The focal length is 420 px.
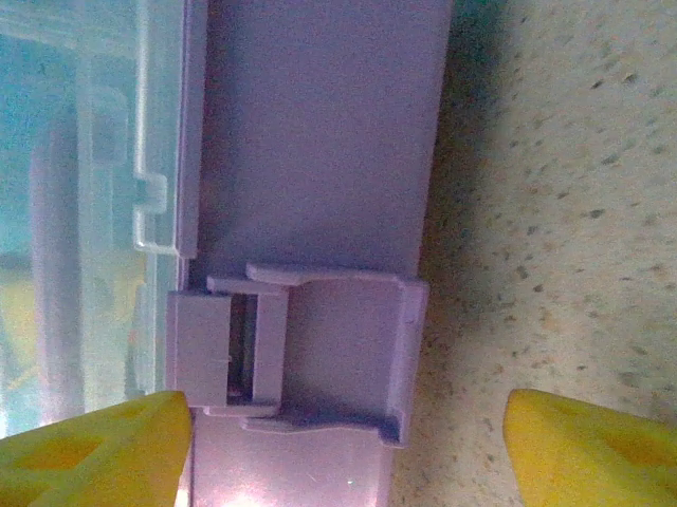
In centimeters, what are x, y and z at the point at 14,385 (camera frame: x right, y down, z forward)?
(-11.5, 4.5, 14.5)

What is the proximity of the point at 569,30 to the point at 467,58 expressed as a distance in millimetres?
46

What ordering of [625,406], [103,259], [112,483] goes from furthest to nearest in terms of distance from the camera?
1. [103,259]
2. [625,406]
3. [112,483]

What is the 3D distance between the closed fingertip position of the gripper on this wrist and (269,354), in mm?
23

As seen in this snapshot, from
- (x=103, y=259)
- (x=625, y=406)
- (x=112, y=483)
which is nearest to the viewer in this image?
(x=112, y=483)

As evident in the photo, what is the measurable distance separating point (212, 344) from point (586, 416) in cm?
7.8

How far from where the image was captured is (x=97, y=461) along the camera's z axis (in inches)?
2.46

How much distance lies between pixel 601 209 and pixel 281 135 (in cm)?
7.9

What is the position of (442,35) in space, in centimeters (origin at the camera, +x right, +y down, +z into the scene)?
(2.7, -5.8, 10.6)

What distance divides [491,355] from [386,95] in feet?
0.285

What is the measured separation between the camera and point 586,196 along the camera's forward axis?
0.337 ft

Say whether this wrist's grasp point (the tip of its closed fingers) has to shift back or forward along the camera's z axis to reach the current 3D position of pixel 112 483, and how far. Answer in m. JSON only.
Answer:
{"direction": "back", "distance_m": 0.029}

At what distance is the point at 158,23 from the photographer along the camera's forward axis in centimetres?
9.4

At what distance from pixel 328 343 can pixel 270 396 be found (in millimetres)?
19

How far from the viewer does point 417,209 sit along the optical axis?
4.32 inches

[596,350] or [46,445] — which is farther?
[596,350]

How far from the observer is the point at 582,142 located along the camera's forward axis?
0.342 feet

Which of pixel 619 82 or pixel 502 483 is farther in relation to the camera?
pixel 502 483

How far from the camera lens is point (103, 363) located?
0.429 ft

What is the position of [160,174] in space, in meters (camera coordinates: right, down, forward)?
(-0.044, -0.020, 0.100)

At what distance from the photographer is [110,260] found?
4.82 inches

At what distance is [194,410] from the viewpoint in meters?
0.104

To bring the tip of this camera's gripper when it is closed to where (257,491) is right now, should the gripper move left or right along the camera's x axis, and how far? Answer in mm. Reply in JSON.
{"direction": "left", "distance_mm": 23}

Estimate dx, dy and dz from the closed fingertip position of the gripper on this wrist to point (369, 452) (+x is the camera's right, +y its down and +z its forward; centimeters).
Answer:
(0.7, 1.9, 1.9)

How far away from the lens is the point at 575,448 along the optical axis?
0.066m

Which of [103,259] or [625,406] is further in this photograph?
[103,259]
